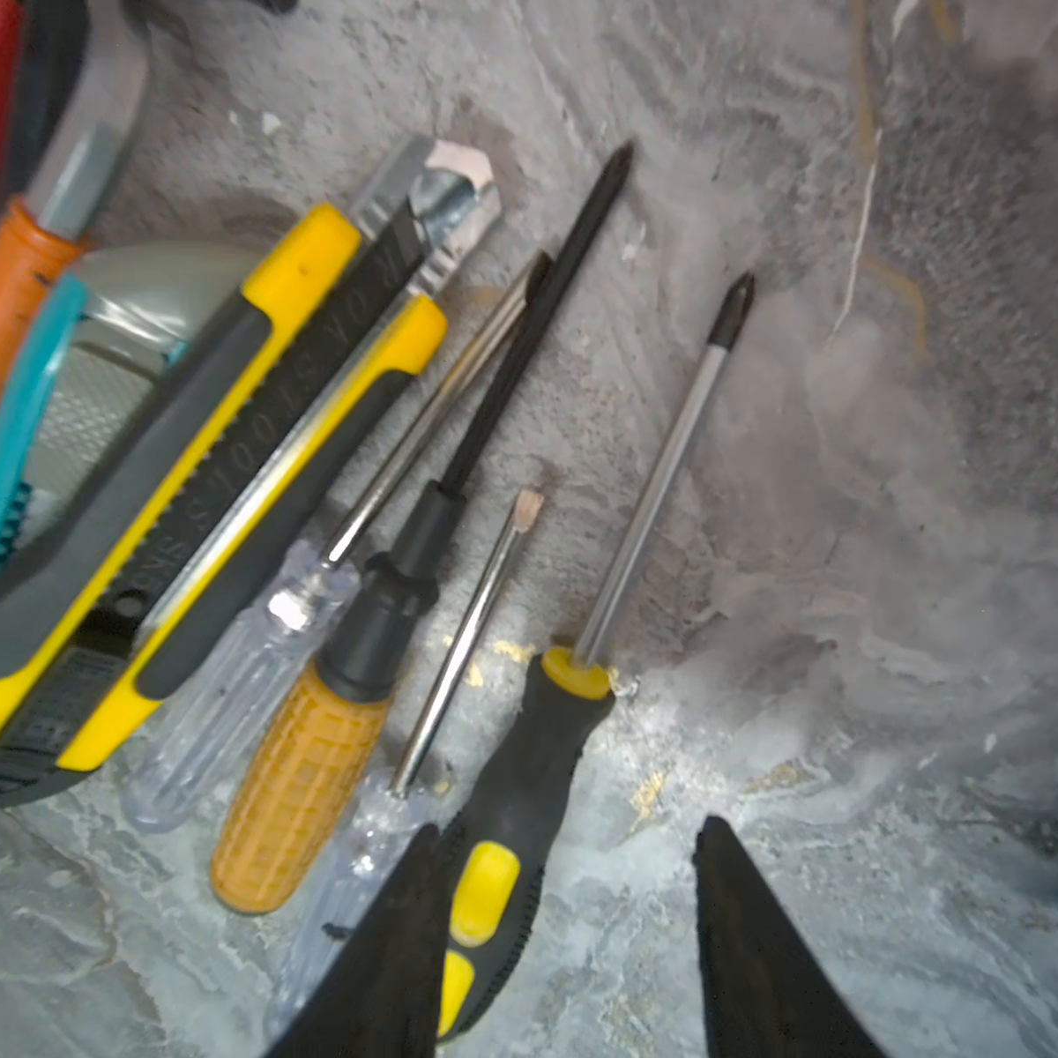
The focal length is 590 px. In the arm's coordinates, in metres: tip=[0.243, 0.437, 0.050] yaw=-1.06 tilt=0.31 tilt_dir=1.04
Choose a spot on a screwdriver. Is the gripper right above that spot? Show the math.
Screwdriver: at (499, 835)
Going straight down, the gripper lands at: (572, 770)
Offset right in the picture ≈ -0.014 m
Offset up in the picture ≈ -0.011 m
Picture right, in the arm's axes = (cos(yaw), sin(yaw)) = (cos(-1.06), sin(-1.06)) = (0.489, -0.872)
Picture up, in the arm's axes = (-sin(yaw), cos(yaw)) = (0.872, 0.489)
Move = offset right * picture right + offset up * picture up = -0.014 * (0.489, -0.872) + (-0.011) * (0.872, 0.489) = (-0.016, 0.007) m
Target = tip + move = (0.243, 0.437) + (-0.016, 0.007) = (0.227, 0.444) m
Distance to move = sqrt((-0.016)^2 + 0.007^2) = 0.017 m
Lined up (within 0.02 m)? 0.017 < 0.02, so yes
